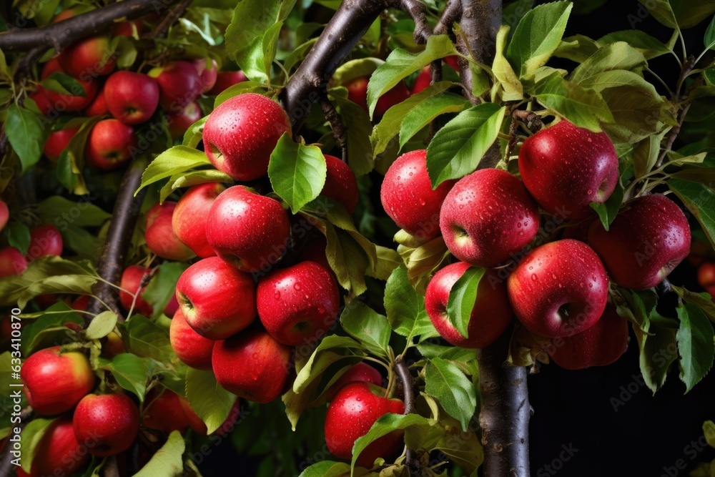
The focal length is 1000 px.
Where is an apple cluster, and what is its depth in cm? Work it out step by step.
Position in the image: (524, 251)
Edges: (385, 208), (670, 270)
Apparent size = √((670 - 385)² + (270 - 208)²) = 292 px
Real size ≈ 22.3 cm
Distance from the camera = focal length · real size / apparent size = 1000 · 22.3 / 292 = 76.4 cm
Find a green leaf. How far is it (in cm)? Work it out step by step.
Position in the image: (405, 66)
Edges: (367, 91), (448, 38)
Apparent size = √((448 - 367)² + (91 - 38)²) = 97 px
Real size ≈ 7.8 cm
Distance from the camera = focal length · real size / apparent size = 1000 · 7.8 / 97 = 80.4 cm
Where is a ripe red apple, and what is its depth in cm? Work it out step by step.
Position in the image: (643, 242)
Edges: (605, 268), (683, 213)
Apparent size = √((683 - 605)² + (268 - 213)²) = 95 px
Real size ≈ 7.3 cm
Distance from the camera = focal length · real size / apparent size = 1000 · 7.3 / 95 = 76.8 cm
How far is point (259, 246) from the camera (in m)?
0.865
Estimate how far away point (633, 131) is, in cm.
79.0
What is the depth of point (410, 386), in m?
0.923
